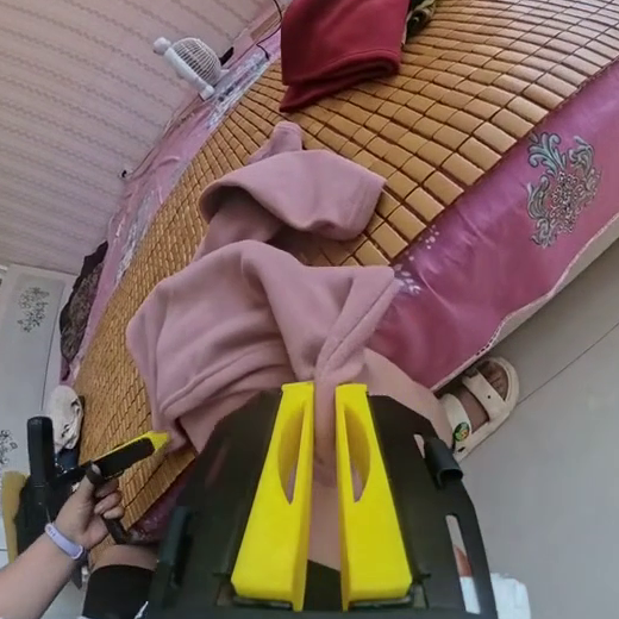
What's the distance between pixel (518, 188) and pixel (297, 241) in centimeters?
I'd say 21.1cm.
What distance separates pixel (263, 570) from the camera in centimeters?
5.2cm or so.
Which is the far one, pixel (297, 241) or pixel (102, 357)?
Pixel (102, 357), I'd say.
